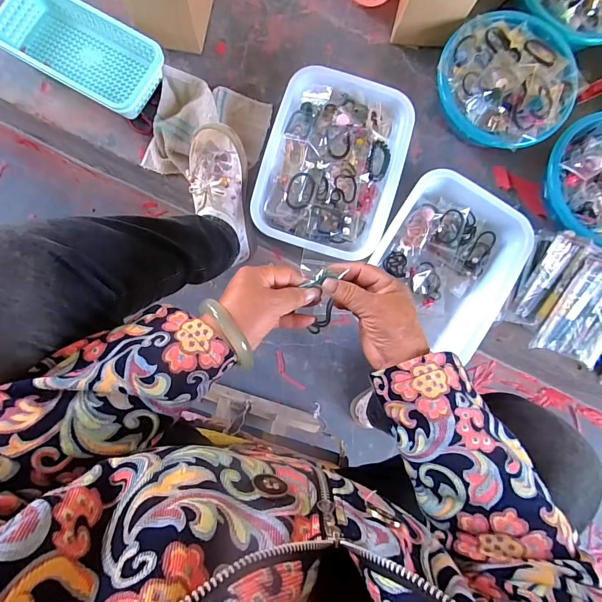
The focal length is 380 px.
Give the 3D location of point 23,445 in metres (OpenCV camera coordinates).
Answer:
(-0.191, 0.100, 0.249)

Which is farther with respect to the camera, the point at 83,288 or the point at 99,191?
the point at 99,191

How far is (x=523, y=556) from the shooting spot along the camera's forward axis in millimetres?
303

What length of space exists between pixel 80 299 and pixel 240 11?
63.9cm

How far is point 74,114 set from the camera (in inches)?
24.88

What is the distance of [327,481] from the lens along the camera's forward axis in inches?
10.72

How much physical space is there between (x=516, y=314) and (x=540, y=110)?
32.5 centimetres

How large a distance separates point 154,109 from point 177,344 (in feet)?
1.690

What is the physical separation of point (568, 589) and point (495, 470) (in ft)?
0.273

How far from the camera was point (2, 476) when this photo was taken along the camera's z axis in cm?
24.0

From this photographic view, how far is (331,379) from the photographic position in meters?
0.842

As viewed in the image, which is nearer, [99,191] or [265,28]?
[265,28]

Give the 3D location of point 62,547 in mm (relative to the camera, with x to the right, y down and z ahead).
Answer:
(-112, 116, 171)

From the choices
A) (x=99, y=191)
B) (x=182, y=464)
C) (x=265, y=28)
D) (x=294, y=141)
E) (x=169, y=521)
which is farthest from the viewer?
(x=99, y=191)

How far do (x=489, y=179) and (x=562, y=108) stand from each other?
0.142 meters

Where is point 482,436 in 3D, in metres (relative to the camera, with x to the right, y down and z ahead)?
(0.154, 0.116, 0.328)

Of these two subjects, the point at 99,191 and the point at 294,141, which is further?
the point at 99,191

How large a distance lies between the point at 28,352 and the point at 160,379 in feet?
0.343

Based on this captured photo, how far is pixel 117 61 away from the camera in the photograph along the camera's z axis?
2.073 feet

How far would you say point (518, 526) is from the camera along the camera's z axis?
30.5 cm

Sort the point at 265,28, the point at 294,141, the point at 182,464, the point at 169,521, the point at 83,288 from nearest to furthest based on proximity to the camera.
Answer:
the point at 169,521, the point at 182,464, the point at 83,288, the point at 294,141, the point at 265,28

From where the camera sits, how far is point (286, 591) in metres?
0.150

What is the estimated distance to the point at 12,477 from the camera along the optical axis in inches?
9.58
